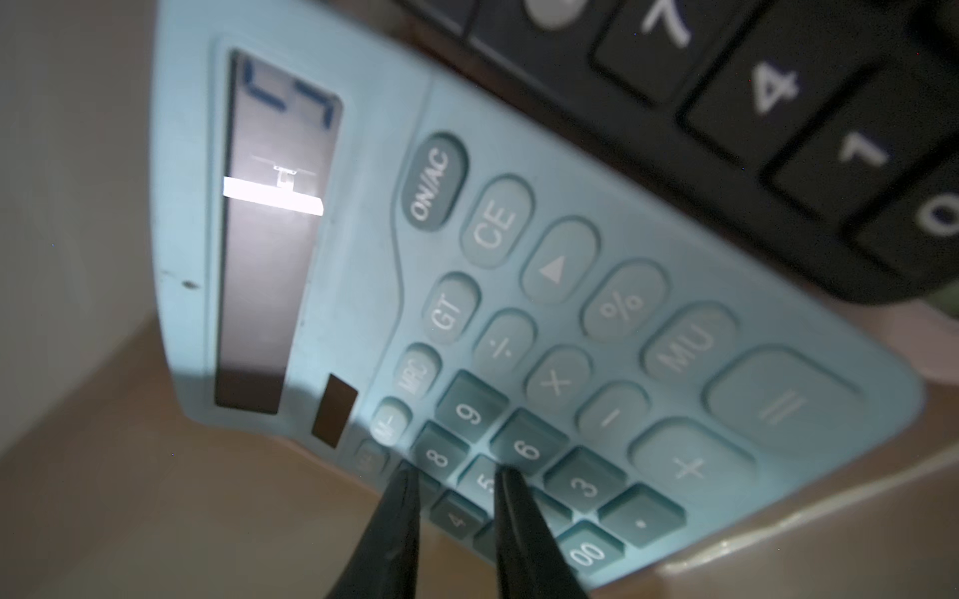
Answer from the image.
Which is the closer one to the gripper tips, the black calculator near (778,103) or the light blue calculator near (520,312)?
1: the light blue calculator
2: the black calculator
1
